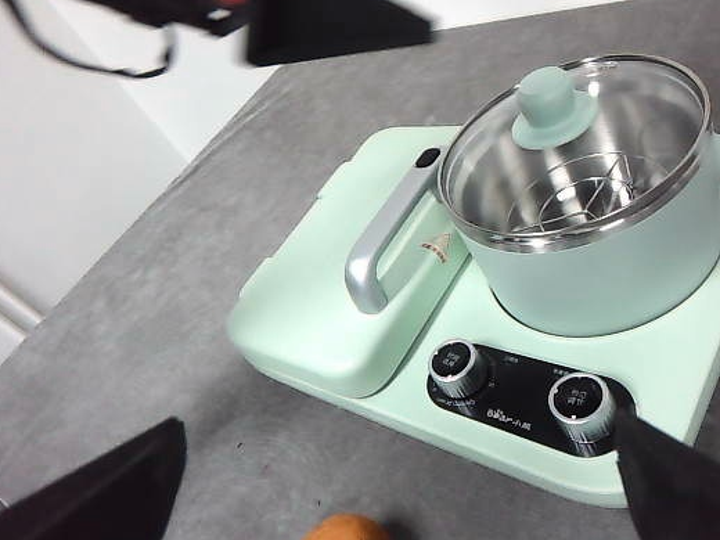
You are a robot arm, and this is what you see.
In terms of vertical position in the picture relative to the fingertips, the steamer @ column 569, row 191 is further up.
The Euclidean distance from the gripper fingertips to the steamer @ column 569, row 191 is 299 mm.
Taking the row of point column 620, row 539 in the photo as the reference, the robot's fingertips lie above it.
